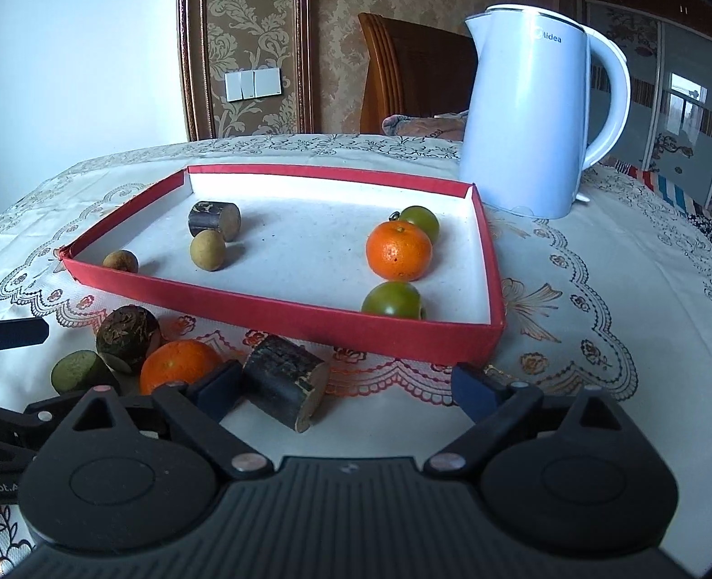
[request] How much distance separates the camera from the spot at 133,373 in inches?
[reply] 6.1 inches
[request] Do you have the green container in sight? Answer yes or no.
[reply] No
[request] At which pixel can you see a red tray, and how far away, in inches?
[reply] 286,315, 6.6 inches
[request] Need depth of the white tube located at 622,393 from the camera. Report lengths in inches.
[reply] No white tube visible
